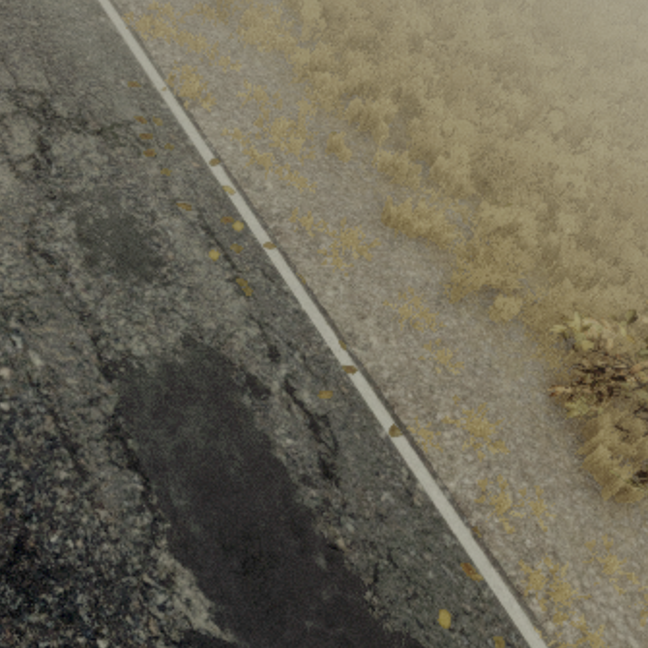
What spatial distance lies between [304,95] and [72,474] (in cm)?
704

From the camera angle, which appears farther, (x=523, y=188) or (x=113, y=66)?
(x=523, y=188)

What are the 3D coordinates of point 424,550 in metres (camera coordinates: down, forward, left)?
(1.98, 5.23, -0.85)

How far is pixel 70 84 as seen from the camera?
24.6 feet

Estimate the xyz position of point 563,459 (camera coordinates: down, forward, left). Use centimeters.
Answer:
(151, 683, -253)

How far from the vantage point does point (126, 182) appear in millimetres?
6771

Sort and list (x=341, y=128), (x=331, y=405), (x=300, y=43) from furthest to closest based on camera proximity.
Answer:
(x=300, y=43), (x=341, y=128), (x=331, y=405)

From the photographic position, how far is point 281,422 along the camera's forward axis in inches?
217

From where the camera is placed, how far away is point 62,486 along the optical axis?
431 cm

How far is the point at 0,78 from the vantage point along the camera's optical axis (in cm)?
707

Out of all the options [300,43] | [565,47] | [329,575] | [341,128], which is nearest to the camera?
[329,575]

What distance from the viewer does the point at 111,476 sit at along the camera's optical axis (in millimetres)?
4512

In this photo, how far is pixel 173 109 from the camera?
316 inches

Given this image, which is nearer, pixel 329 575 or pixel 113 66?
pixel 329 575

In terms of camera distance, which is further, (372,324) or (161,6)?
(161,6)

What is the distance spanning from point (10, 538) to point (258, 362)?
2.70m

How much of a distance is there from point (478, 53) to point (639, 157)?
138 inches

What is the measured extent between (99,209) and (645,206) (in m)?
8.08

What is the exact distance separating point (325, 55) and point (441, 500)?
23.5ft

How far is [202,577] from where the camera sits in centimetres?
427

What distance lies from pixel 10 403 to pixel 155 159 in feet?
11.9

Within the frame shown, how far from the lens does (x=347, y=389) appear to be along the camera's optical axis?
6.11 metres

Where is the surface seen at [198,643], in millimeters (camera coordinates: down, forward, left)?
(2231, 3963, 878)
